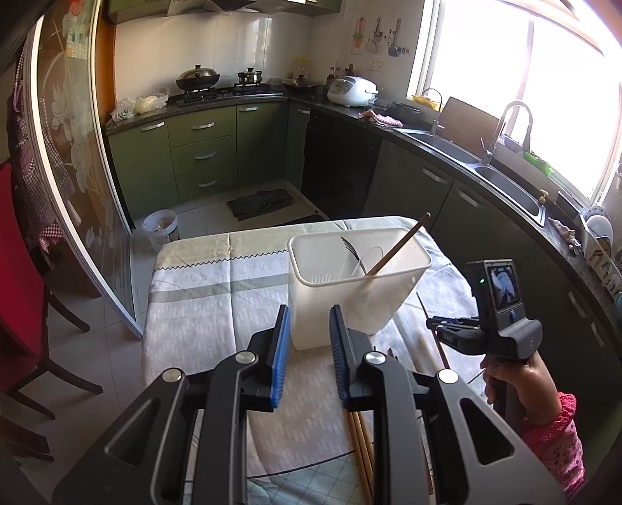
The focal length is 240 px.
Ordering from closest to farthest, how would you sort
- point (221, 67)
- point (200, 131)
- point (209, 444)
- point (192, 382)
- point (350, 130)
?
1. point (209, 444)
2. point (192, 382)
3. point (350, 130)
4. point (200, 131)
5. point (221, 67)

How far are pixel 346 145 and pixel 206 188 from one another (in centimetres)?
105.5

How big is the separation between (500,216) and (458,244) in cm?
23.6

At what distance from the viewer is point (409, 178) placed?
0.956 meters

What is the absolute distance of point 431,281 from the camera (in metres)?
0.424

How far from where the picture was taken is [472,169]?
769mm

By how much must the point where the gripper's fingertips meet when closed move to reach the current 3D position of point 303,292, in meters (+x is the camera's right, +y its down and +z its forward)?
(-0.005, -0.002, 0.072)

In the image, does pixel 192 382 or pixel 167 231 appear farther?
pixel 167 231

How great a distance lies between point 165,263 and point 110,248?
2.773 feet

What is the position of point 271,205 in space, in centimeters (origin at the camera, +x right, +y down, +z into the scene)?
(-27.7, -37.0, 175.7)

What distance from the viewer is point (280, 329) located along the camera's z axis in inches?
3.84

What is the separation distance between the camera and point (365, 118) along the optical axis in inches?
40.41

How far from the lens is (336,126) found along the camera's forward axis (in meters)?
1.197

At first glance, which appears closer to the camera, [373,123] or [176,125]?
[373,123]

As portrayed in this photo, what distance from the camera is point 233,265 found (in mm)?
404

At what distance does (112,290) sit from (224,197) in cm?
119.7

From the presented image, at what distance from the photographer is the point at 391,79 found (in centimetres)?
128.9

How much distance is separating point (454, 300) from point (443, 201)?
60.5cm

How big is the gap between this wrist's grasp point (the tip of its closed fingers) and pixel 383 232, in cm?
16.5

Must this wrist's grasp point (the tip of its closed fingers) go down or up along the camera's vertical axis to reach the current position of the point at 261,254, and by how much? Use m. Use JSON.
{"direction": "up", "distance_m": 0.035}

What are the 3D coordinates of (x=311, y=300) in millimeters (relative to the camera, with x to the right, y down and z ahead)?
(2, 41, 210)

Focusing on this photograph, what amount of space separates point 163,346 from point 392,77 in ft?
6.165

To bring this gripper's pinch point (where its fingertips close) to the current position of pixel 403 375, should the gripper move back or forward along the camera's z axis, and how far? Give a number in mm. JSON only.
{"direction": "back", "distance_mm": 65}

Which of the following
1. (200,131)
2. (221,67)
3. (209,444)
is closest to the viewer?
(209,444)

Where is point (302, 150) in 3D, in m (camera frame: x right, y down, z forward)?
(-0.047, -0.739, 1.581)

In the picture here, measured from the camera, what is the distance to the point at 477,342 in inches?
7.68
